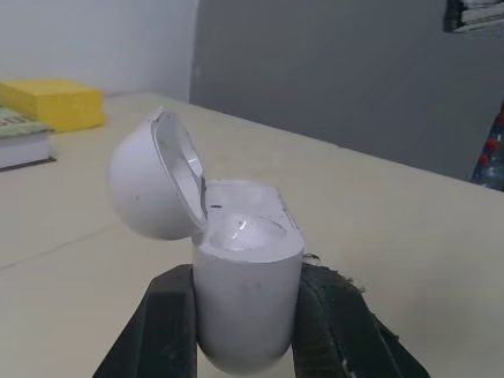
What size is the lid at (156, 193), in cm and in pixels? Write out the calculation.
True size ~ 2.2 cm
Edge pixels: (151, 114), (160, 239)
Size in the image = sqrt((160 - 151)**2 + (239 - 114)**2) = 125 px
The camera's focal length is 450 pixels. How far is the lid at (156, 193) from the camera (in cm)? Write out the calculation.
Distance = focal length * true size / size in the image = 450 * 2.2 / 125 = 7.9 cm
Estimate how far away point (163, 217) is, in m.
0.08
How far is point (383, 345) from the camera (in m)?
0.07
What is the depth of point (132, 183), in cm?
7.4
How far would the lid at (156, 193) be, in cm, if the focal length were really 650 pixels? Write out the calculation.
Distance = focal length * true size / size in the image = 650 * 2.2 / 125 = 11.4 cm
